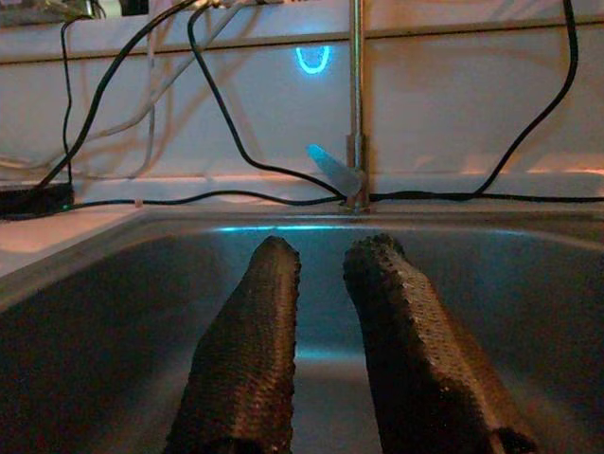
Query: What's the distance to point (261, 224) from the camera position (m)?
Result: 0.425 metres.
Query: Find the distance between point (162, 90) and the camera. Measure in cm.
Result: Around 42.9 centimetres.
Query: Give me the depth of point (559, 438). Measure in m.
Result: About 0.339 metres from the camera.
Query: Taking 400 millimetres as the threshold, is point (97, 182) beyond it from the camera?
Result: yes
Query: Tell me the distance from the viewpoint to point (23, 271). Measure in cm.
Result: Its depth is about 30.7 centimetres.
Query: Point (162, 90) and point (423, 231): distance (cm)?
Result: They're about 32.8 centimetres apart.
